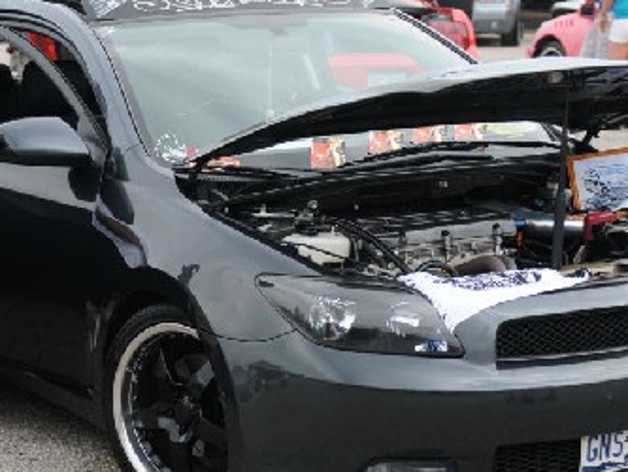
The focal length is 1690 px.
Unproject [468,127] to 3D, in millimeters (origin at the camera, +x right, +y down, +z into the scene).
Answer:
(535, -375, 5830)

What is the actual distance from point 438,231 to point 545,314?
0.81 metres

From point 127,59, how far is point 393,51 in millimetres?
1080

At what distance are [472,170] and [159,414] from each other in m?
1.34

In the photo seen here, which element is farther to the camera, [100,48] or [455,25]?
[455,25]

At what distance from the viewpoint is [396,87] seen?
15.9 feet

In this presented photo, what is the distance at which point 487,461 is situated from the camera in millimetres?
4590

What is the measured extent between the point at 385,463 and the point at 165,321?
2.71 ft

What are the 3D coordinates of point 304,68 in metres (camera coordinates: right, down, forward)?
(-0.03, -0.59, 5.98)

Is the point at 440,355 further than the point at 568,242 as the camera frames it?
No

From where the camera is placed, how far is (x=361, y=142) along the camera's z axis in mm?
5551

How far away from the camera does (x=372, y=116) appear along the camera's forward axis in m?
5.07

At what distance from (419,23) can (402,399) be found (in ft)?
8.12

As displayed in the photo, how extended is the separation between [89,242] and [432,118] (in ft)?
3.79

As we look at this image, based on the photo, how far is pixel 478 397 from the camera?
452 cm

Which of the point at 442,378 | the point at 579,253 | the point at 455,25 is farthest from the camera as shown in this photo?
the point at 455,25

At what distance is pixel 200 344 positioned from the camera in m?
4.95

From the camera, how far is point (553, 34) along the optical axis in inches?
656

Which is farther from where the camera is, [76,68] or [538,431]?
[76,68]

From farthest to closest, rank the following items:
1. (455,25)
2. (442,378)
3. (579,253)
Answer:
1. (455,25)
2. (579,253)
3. (442,378)

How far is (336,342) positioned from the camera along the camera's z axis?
15.1ft

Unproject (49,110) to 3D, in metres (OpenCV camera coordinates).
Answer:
(-0.93, -0.44, 5.93)

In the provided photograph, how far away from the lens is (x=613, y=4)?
14.1 metres
